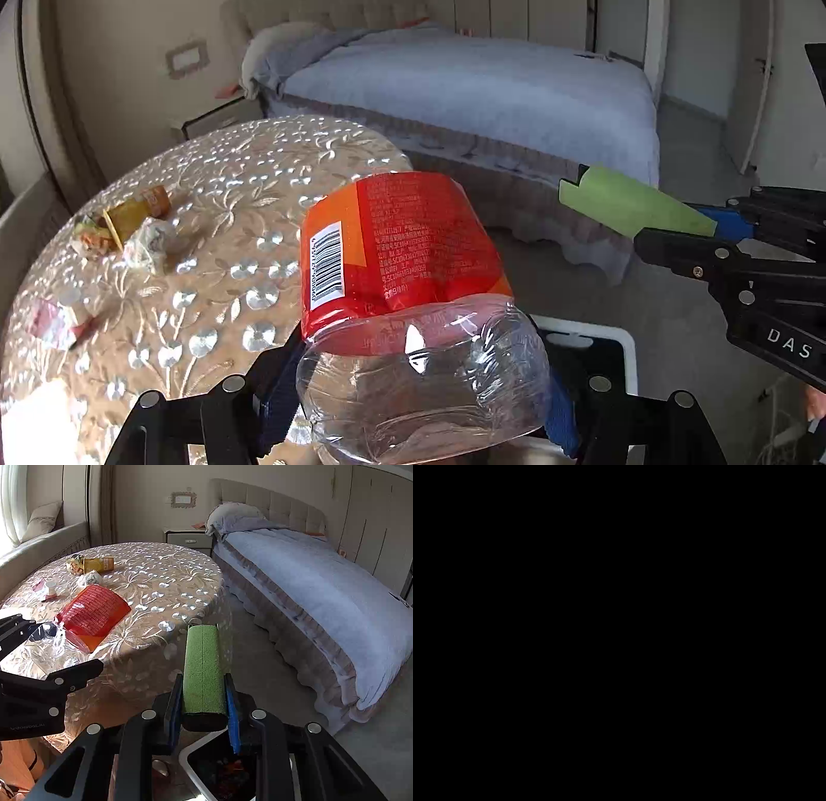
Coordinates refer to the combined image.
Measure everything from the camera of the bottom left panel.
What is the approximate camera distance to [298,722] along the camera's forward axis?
672 millimetres

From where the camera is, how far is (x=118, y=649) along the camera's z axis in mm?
220

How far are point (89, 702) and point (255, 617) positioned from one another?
3.614ft

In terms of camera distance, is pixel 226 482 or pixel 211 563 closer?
pixel 211 563

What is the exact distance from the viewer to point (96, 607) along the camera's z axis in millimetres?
136

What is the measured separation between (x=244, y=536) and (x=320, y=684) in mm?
1174

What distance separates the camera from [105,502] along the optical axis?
115.6 centimetres

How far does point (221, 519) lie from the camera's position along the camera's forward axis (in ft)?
4.72

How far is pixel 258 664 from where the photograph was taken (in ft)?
3.06

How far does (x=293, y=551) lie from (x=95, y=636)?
4.079 ft

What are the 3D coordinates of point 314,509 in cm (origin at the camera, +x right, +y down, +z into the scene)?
(158.9, -181.3, 188.8)

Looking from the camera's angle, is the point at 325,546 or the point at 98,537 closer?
the point at 98,537

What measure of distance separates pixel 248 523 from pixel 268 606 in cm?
96.3

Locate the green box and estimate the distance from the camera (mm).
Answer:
[203,673], 107 mm

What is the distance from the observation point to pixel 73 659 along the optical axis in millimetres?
195

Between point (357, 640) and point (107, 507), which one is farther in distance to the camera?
point (107, 507)

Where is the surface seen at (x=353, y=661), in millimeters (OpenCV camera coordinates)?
(524, 96, 493)

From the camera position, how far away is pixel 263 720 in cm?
6.9

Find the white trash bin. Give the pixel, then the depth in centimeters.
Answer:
(231, 783), 43.6 centimeters
